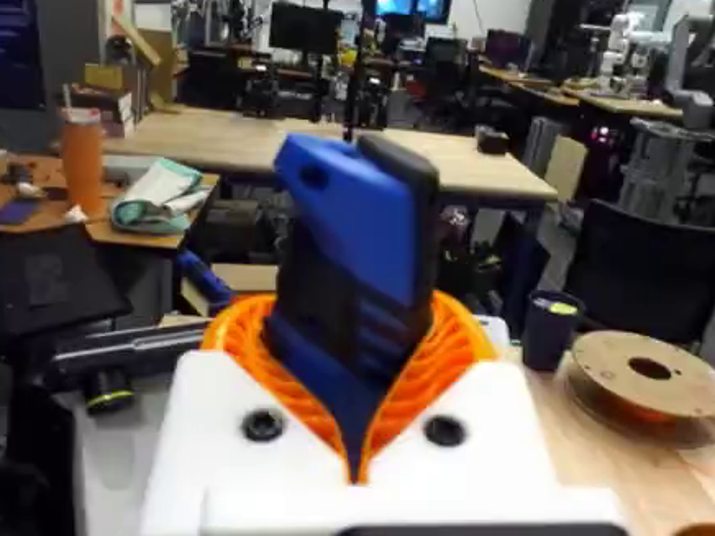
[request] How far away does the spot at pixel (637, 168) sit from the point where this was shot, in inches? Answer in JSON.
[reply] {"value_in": 148.0}
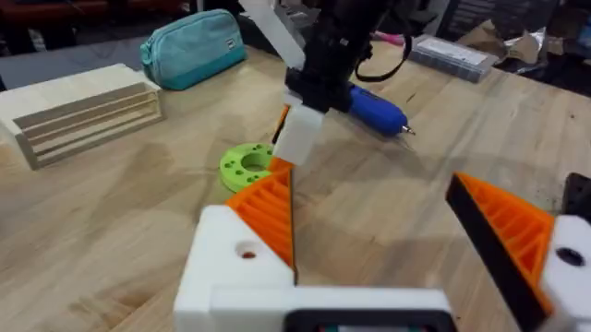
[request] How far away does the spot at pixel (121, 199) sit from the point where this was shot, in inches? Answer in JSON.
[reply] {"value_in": 15.0}
